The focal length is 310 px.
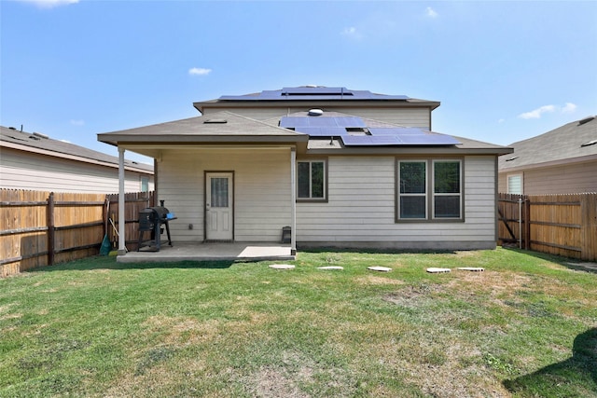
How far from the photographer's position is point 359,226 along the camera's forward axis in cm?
904

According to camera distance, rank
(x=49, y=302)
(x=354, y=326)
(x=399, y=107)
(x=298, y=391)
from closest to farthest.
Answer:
(x=298, y=391)
(x=354, y=326)
(x=49, y=302)
(x=399, y=107)

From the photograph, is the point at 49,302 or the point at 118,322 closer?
the point at 118,322

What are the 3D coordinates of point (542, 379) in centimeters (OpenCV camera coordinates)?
(195, 145, 248)

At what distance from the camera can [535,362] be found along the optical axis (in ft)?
8.99

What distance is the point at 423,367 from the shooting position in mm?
2646

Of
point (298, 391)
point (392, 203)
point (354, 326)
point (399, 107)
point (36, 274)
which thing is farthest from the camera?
point (399, 107)

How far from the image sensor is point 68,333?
11.0ft

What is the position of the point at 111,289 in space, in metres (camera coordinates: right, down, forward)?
(-3.00, 1.45, 4.96)

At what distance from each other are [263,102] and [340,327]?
11.7m

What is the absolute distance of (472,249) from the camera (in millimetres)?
8883

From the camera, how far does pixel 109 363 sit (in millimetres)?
2715

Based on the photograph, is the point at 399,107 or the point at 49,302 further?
the point at 399,107

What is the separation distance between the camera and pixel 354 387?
7.73ft

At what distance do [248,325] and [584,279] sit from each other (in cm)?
612

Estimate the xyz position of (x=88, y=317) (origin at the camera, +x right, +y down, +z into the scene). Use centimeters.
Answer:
(-256, 144, 377)

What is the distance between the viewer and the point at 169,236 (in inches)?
339

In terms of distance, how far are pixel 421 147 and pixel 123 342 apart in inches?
323

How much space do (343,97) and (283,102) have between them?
2.90 meters

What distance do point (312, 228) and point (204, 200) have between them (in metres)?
3.33

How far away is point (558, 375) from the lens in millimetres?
2543

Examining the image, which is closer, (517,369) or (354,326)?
(517,369)

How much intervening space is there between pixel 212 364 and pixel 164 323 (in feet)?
3.93
